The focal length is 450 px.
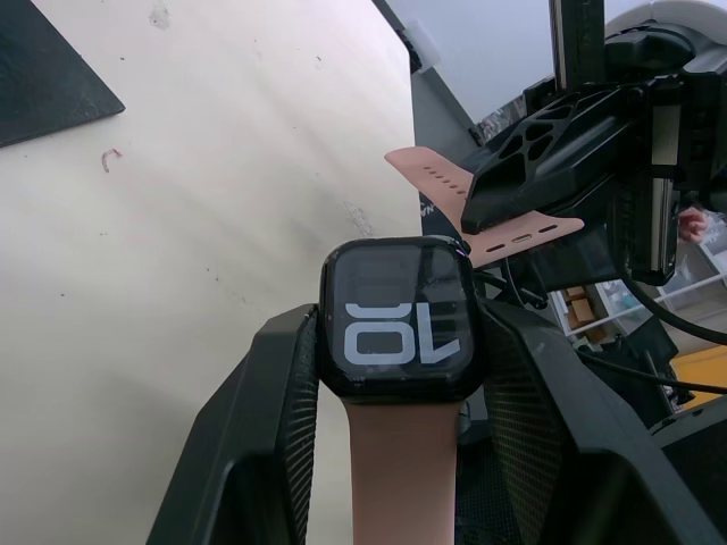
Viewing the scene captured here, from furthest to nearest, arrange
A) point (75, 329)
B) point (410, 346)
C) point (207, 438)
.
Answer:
point (75, 329) > point (410, 346) > point (207, 438)

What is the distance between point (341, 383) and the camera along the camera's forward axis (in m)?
0.084

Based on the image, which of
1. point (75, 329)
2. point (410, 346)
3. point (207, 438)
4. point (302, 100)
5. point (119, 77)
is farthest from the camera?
point (302, 100)

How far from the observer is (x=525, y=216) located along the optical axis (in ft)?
0.432

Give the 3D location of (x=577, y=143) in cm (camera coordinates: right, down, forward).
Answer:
(6.5, -3.9, 13.2)

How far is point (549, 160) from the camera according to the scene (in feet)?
0.420

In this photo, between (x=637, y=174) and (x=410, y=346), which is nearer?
(x=410, y=346)

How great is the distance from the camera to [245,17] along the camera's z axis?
11.03 inches

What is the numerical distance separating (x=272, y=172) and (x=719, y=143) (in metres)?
0.180

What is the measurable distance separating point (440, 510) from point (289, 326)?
2.03 inches

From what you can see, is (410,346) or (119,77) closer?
(410,346)

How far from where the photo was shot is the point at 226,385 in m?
0.069

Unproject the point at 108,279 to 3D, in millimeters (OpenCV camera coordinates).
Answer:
(-76, 2, 135)

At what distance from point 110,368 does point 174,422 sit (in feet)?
0.078

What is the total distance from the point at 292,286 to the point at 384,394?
12.1cm

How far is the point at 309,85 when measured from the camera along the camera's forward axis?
30.8 centimetres

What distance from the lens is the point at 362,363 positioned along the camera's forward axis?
86 mm

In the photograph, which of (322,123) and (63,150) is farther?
(322,123)

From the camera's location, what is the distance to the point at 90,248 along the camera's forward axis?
135 millimetres

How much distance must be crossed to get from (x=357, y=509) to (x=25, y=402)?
8.2 cm

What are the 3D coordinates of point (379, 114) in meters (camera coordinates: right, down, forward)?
(0.018, -0.142, 0.397)

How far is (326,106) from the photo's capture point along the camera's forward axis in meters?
0.314
